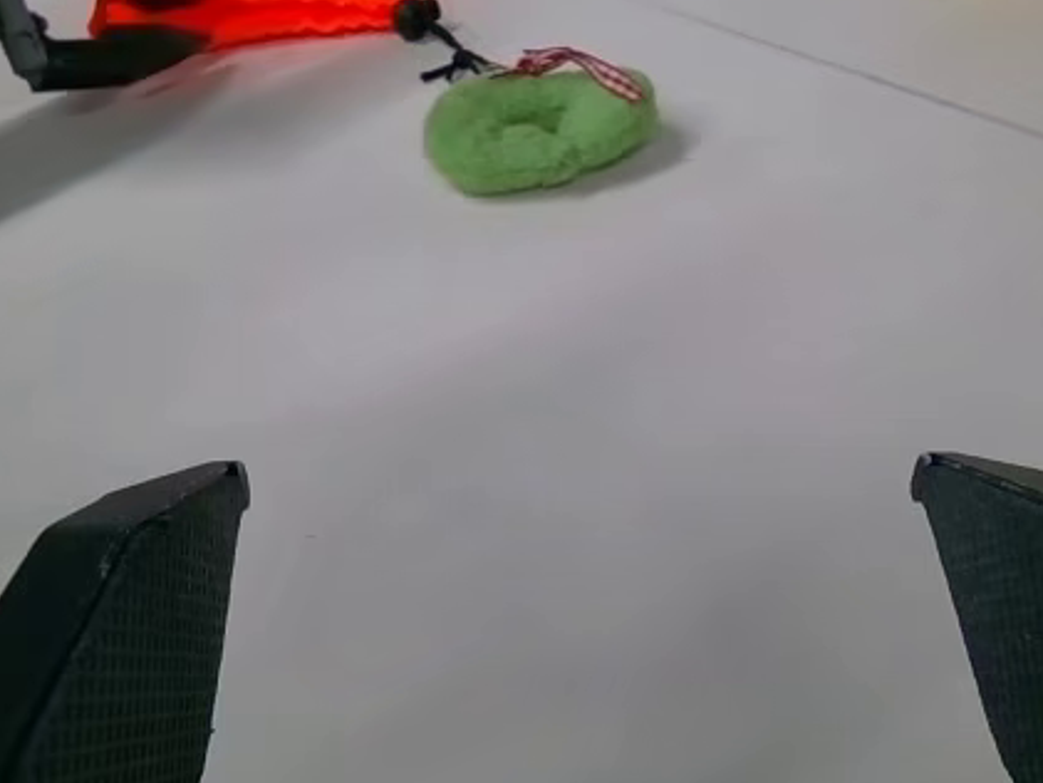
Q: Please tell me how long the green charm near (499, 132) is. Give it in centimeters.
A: 7.3cm.
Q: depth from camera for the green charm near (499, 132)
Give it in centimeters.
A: 30.5cm.
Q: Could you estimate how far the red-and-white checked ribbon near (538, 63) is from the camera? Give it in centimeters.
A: 32.2cm.
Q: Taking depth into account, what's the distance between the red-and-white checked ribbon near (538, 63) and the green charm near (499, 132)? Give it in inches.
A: 1.4in.
